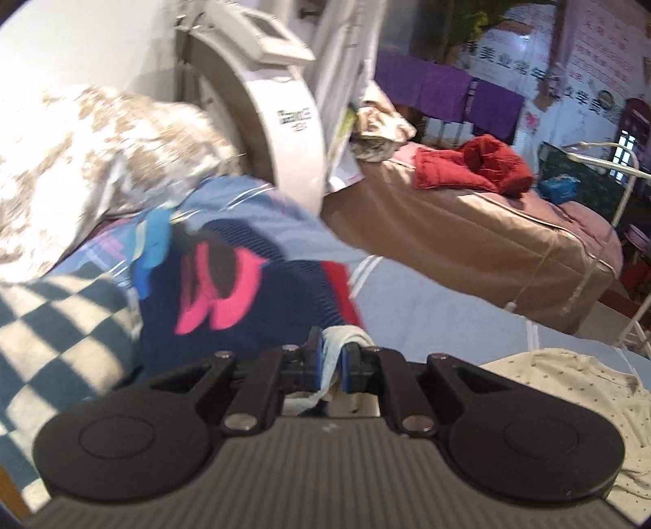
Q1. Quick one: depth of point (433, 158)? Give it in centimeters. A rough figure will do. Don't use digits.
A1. One hundred eight centimetres.

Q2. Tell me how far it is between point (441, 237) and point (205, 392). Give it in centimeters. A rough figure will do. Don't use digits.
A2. One hundred eight centimetres.

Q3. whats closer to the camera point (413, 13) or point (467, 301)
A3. Point (467, 301).

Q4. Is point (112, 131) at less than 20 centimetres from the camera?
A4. No.

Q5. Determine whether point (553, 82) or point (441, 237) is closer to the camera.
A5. Point (441, 237).

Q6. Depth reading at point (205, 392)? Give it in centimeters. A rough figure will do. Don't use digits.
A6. Seven centimetres.

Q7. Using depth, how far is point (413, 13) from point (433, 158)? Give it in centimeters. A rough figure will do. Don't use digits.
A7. Two hundred forty-three centimetres.

